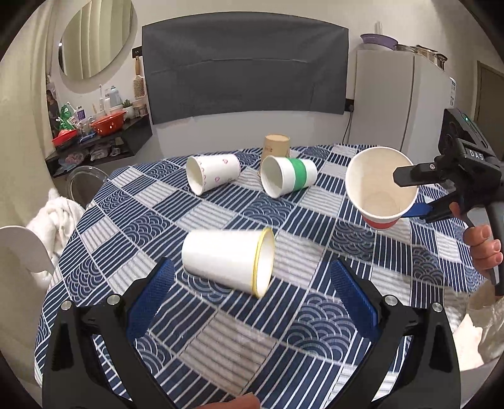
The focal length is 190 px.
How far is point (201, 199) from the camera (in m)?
0.351
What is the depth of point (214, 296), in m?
0.204
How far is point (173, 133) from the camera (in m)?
0.997
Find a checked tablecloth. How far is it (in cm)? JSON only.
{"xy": [315, 330], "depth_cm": 16.6}
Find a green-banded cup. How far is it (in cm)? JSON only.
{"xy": [288, 179], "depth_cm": 31.8}
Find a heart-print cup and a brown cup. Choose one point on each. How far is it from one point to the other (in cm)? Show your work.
Heart-print cup: pixel (212, 176), depth ≈ 33.8 cm
Brown cup: pixel (276, 149), depth ≈ 36.1 cm
Gap in the image plane ≈ 13.0 cm
Depth gap = 36.1 - 33.8 = 2.3 cm
Straight-line distance = √(gap in the image plane² + depth gap²) = √(13.0² + 2.3²) = 13.2 cm
